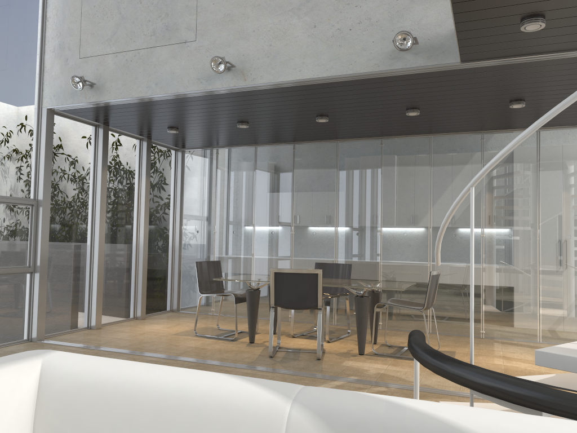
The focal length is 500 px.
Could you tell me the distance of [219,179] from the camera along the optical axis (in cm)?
803

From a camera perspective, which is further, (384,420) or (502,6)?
(502,6)

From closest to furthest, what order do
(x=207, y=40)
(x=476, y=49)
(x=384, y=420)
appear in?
1. (x=384, y=420)
2. (x=476, y=49)
3. (x=207, y=40)

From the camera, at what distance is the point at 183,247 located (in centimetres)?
827

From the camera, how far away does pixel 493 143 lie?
6526mm

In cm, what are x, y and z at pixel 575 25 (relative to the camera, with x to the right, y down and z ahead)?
(193, -129, 336)

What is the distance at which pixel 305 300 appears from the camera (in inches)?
202

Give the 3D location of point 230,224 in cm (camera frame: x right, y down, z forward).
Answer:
(-92, 12, 793)

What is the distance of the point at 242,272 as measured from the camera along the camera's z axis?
7.82 metres

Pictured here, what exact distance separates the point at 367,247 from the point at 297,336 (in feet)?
5.44

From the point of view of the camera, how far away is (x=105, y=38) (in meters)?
5.52

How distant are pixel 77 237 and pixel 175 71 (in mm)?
2635

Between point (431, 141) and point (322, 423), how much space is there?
5900mm

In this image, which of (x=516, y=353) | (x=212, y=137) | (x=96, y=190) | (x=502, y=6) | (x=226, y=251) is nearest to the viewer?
(x=502, y=6)

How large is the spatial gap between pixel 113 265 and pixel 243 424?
5862 mm

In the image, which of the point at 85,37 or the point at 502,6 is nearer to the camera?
the point at 502,6

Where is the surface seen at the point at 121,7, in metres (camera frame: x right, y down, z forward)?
(-1.82, -2.28, 5.46)

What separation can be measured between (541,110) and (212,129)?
4022 millimetres

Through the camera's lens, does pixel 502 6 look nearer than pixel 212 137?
Yes

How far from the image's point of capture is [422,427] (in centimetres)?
143

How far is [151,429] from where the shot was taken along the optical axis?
1.71 m

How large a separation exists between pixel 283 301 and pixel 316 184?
267 centimetres

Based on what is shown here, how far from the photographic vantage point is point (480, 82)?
4592 millimetres
